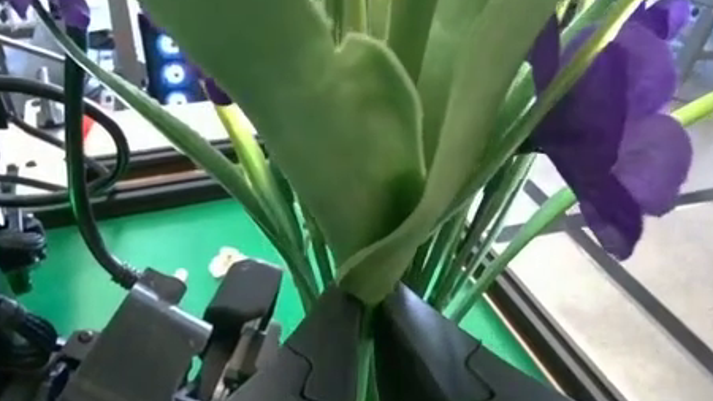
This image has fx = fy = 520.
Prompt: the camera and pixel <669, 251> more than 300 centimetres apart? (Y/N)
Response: N

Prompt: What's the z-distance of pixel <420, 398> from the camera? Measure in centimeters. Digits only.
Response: 7.3

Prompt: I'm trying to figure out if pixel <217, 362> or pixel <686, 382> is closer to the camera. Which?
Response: pixel <217, 362>

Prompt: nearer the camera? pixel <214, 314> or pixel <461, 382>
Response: pixel <461, 382>

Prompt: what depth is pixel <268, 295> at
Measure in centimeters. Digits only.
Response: 22.7

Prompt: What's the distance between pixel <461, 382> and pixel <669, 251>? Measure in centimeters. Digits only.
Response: 196.4

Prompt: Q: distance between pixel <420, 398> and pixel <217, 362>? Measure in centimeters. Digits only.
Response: 15.5

